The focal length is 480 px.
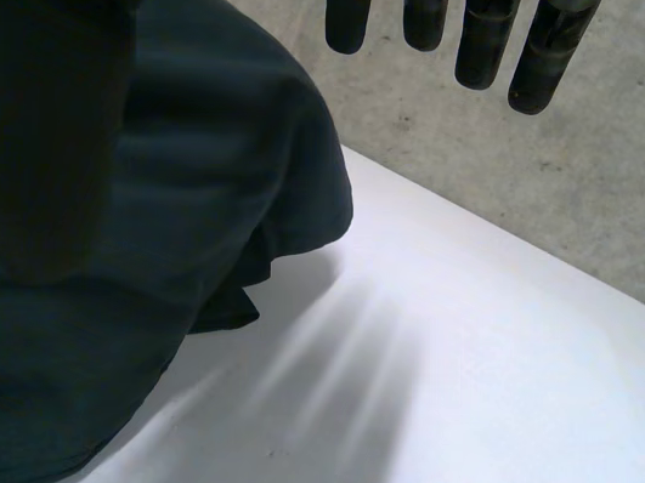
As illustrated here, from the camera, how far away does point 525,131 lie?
64.0 centimetres

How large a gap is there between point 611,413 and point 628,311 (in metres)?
0.245

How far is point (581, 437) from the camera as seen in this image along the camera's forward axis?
385 mm

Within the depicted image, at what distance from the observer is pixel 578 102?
607mm

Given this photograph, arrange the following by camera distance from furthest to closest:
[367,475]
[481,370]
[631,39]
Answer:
[631,39] > [481,370] > [367,475]

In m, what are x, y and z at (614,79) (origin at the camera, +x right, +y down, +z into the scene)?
(0.369, -0.205, 0.585)

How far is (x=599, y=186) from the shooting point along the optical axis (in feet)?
2.066

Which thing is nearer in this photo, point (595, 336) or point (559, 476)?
point (559, 476)

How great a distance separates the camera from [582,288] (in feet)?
2.048

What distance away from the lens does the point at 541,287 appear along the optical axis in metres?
0.582

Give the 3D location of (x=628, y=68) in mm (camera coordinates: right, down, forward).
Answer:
(382, -216, 576)

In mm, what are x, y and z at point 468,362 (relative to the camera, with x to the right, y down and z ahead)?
(122, 101, 405)

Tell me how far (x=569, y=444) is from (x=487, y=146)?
1.357ft

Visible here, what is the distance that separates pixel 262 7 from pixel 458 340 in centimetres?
56.6

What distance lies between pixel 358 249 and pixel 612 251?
0.399 meters

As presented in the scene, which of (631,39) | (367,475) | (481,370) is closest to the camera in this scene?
(367,475)

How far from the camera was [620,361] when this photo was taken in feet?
1.653

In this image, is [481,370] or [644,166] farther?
[644,166]

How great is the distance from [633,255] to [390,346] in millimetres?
455

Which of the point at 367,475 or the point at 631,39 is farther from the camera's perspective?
the point at 631,39

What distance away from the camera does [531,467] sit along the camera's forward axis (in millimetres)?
338

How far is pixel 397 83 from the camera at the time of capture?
26.65 inches

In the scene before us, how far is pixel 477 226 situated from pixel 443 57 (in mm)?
239
